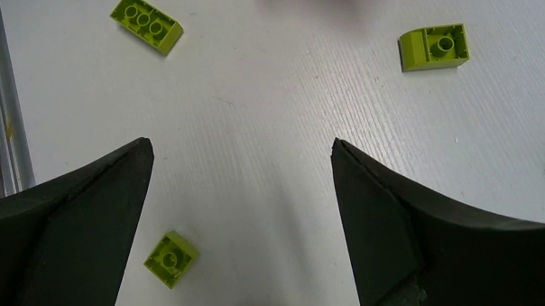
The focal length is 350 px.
Operator: Approaching the small green square brick at 172,256 to sweep it apart from the curved green lego at 433,48: come at it from the right or left, in camera terms?
Robot: Right
Operator: Rotate this picture by 180°. Which side is the curved green lego at 433,48 on relative to the small green square brick at 172,256, left or right?
Robot: Left
